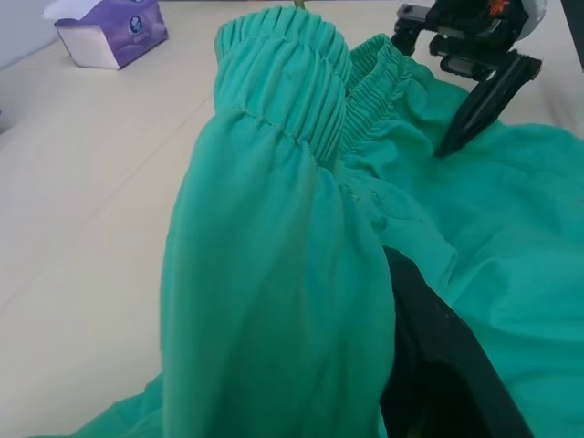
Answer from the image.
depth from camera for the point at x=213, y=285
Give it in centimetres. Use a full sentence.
Looking through the camera, the point at x=213, y=285 is about 7 centimetres away.
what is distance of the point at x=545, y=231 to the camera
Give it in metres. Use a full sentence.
In camera coordinates, the point at x=545, y=231 has a depth of 0.20 metres.
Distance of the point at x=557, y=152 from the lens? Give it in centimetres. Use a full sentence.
The z-distance from the camera to the point at x=557, y=152 is 24 centimetres.
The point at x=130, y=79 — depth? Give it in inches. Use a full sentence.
From the viewpoint of this photo, the point at x=130, y=79 is 18 inches away.
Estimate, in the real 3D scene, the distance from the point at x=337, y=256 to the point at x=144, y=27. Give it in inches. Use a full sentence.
The vector from the point at x=337, y=256 to the point at x=144, y=27 has a length of 23 inches.
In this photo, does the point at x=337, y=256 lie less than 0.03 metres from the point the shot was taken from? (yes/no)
no
